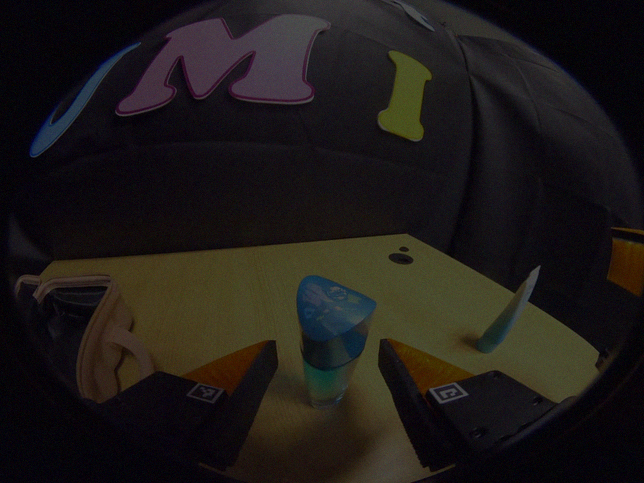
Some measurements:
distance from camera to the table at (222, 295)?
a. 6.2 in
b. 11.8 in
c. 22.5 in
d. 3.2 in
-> b. 11.8 in
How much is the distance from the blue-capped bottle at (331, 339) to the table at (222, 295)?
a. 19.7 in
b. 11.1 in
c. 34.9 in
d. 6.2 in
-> b. 11.1 in
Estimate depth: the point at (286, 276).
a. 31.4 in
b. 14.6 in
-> b. 14.6 in
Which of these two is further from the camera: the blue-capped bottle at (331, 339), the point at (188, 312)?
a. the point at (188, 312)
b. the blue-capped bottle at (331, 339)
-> a. the point at (188, 312)
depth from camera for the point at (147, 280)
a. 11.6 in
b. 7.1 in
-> a. 11.6 in
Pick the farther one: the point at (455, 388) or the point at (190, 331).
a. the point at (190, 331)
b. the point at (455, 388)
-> a. the point at (190, 331)
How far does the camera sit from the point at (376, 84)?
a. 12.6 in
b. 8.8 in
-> a. 12.6 in
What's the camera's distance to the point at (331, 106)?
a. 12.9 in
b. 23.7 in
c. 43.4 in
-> a. 12.9 in
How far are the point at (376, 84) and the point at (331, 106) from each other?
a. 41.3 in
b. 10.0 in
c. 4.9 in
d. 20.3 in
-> c. 4.9 in
